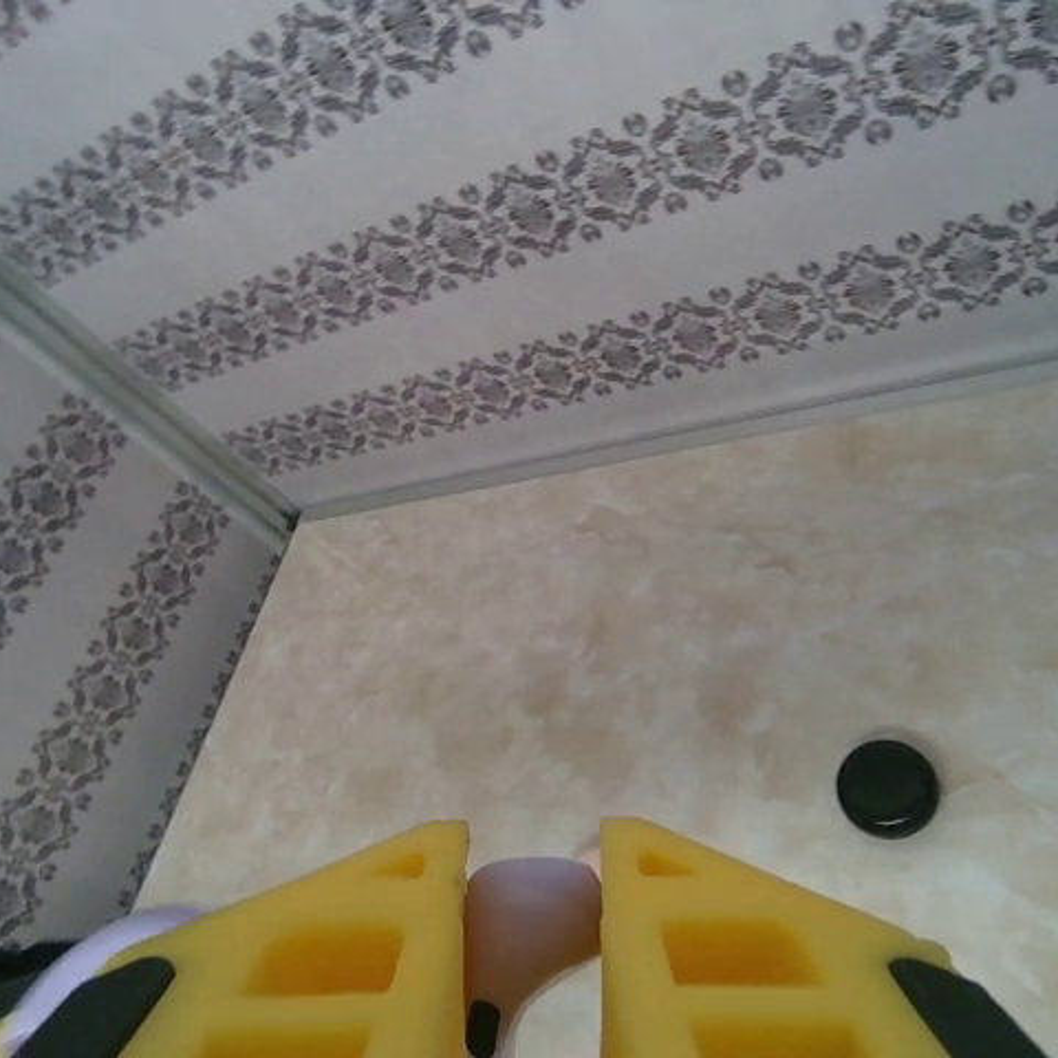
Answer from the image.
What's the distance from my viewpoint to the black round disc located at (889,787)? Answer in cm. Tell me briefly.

The black round disc located at (889,787) sits 42.5 centimeters from the camera.

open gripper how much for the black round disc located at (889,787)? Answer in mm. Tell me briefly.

The real-world width of the black round disc located at (889,787) is close to 46 millimeters.

